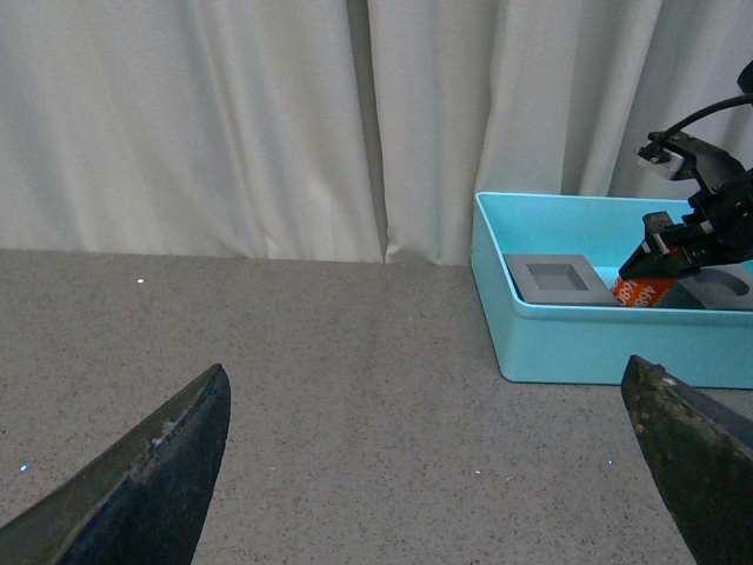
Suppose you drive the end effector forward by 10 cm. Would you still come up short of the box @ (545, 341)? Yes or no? yes
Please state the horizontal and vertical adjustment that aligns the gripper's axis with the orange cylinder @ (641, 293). Move the gripper 255 mm to the right and 169 mm down.
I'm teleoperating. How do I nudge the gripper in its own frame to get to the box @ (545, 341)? The fingertips will meet the box @ (545, 341) after a gripper-frame move of 144 mm to the right, 187 mm down and 265 mm forward.
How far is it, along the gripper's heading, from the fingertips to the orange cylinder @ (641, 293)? It's 321 mm.
